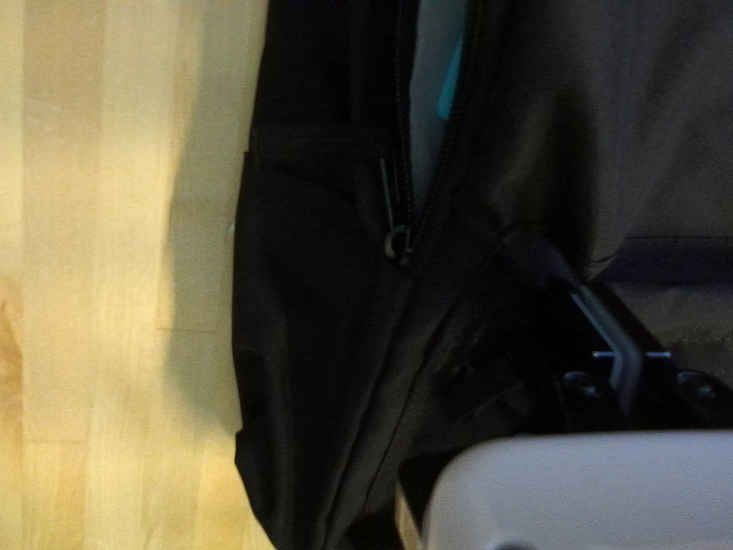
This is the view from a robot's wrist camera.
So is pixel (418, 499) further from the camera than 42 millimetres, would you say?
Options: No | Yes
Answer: Yes
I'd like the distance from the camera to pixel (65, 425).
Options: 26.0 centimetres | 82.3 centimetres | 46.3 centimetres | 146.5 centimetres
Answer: 26.0 centimetres
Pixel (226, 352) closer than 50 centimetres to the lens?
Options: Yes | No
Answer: Yes
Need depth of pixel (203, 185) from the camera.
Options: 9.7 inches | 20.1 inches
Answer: 9.7 inches
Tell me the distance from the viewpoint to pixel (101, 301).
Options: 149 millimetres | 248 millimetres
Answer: 248 millimetres
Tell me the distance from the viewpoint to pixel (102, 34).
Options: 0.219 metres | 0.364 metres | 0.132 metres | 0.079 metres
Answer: 0.219 metres
